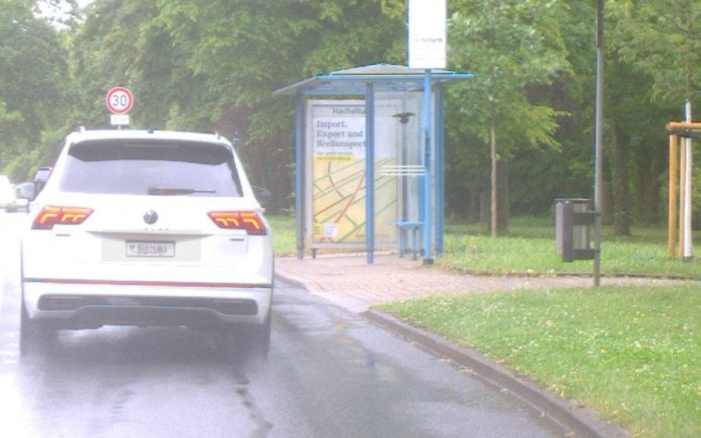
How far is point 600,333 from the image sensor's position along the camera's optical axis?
65.6 ft

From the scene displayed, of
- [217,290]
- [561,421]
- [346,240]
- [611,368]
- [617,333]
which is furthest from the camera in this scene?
[346,240]

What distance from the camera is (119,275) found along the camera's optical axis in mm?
18013

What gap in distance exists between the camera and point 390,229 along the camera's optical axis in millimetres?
33924

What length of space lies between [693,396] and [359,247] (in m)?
21.1

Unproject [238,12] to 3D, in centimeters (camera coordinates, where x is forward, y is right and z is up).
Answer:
(4794, -201, 368)

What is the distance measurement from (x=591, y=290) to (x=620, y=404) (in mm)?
10847

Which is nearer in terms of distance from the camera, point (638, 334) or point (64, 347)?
point (64, 347)

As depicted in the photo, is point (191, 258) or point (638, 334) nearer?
point (191, 258)

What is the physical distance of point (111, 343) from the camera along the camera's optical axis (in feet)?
59.3

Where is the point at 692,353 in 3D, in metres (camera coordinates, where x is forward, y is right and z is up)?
(18.56, 2.35, -0.91)

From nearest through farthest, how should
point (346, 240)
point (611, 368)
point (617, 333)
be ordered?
point (611, 368) → point (617, 333) → point (346, 240)

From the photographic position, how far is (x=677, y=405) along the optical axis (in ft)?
48.5

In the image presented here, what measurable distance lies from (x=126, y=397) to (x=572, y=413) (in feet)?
12.7

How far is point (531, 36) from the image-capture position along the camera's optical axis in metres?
41.8

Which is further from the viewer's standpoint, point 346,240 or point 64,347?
point 346,240

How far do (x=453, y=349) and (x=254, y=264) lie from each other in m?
3.03

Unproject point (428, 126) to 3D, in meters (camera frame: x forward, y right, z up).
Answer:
(36.57, 1.06, 1.25)

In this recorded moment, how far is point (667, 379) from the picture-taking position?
1649 centimetres

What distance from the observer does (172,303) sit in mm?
17890

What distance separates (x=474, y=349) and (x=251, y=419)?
469cm

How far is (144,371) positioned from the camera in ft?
59.1

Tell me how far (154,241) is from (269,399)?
131cm
